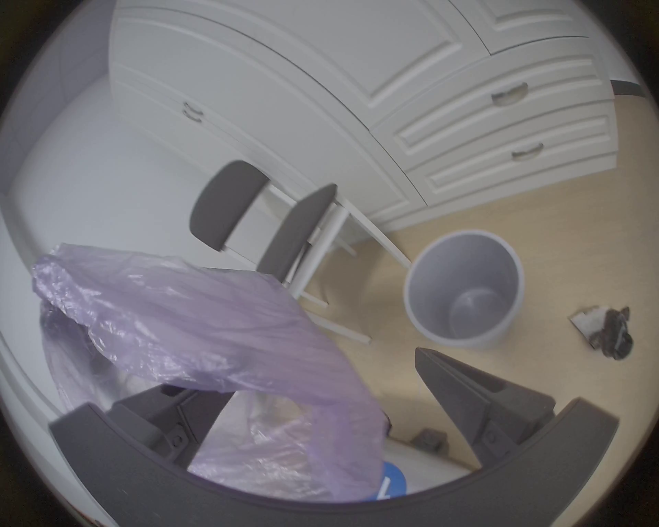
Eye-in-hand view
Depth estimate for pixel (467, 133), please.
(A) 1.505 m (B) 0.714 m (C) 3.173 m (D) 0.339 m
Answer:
(D) 0.339 m
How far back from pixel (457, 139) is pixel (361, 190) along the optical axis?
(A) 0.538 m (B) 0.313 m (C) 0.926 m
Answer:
(B) 0.313 m
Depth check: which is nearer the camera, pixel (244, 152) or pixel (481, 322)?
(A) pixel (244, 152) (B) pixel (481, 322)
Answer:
(B) pixel (481, 322)
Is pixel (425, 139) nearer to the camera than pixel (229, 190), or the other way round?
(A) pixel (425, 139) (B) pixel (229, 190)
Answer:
(A) pixel (425, 139)
